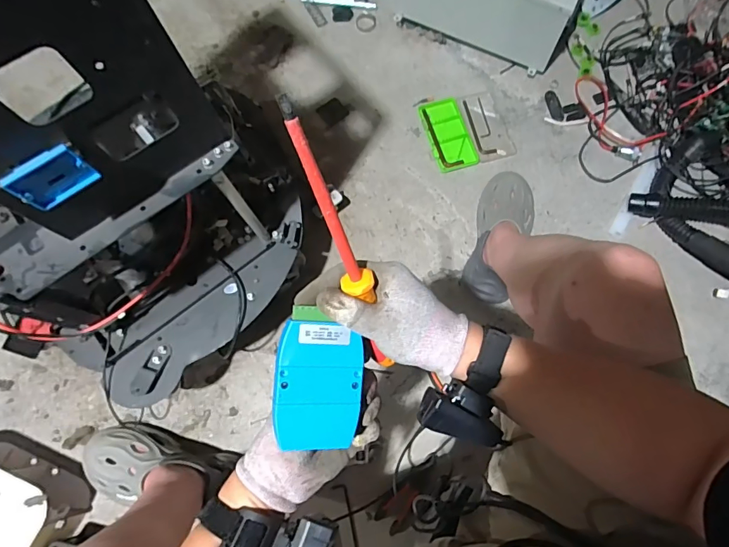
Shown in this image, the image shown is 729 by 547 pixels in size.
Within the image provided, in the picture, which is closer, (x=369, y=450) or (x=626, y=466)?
(x=626, y=466)

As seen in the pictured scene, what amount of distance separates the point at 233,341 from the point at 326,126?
0.583 metres

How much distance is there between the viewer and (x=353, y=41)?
44.26 inches

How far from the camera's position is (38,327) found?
0.791 metres

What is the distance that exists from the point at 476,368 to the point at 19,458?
0.950 meters

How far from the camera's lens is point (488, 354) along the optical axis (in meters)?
0.352

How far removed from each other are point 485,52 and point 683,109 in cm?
49.6

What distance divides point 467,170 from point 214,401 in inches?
29.12

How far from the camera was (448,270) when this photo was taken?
94.6 cm

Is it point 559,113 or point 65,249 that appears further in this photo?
point 559,113

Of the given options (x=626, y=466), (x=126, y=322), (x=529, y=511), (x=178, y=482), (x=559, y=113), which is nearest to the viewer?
(x=626, y=466)

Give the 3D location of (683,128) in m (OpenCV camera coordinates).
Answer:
(0.751, -0.342, 0.949)

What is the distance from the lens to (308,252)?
0.971 m

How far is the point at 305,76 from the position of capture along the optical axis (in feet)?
3.653

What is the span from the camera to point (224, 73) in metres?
1.129

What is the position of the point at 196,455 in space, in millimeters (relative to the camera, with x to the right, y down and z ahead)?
(-288, 318, 802)

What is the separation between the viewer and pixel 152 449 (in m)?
0.802

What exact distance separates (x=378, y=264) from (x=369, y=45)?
93.9 cm

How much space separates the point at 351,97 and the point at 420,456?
2.750 feet

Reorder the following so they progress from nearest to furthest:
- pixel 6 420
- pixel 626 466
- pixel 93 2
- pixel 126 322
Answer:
pixel 626 466 < pixel 93 2 < pixel 126 322 < pixel 6 420

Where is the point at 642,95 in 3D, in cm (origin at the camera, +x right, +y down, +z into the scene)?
(68.8, -43.8, 100.8)

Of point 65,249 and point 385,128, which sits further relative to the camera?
point 385,128

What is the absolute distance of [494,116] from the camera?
3.423 ft
